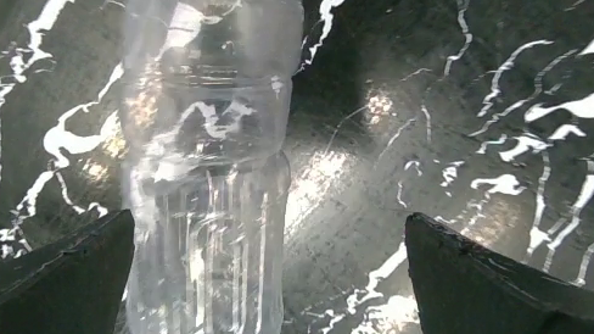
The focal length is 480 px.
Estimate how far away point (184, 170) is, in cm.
17.5
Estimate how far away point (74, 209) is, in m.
0.224
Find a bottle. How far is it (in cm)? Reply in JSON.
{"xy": [213, 6], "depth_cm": 16.8}
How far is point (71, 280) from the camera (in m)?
0.104
